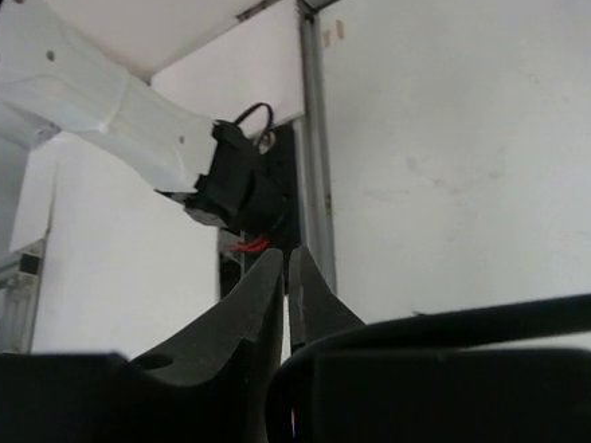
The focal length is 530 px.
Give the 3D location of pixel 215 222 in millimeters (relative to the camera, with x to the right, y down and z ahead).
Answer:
(-74, 0, 499)

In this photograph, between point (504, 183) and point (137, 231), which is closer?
point (504, 183)

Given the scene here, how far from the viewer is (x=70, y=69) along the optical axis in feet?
1.10

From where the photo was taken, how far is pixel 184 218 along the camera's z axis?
0.66 metres

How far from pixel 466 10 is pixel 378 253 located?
0.26 metres

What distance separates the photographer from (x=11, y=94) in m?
0.32

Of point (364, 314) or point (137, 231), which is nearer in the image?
point (364, 314)

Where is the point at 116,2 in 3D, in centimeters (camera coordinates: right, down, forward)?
(-24.0, -29.4, 69.6)

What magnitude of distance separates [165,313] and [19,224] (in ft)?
1.45

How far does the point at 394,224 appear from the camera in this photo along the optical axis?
48.5 centimetres

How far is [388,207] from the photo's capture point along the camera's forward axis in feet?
1.62

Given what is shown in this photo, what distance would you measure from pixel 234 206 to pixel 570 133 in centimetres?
28.6

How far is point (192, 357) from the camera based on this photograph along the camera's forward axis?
7.7 centimetres

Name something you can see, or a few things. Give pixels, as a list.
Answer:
- cable (546, 314)

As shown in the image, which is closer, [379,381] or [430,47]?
[379,381]

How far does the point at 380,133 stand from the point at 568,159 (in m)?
0.18

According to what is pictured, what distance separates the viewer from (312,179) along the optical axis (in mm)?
559

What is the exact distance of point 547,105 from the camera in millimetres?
430
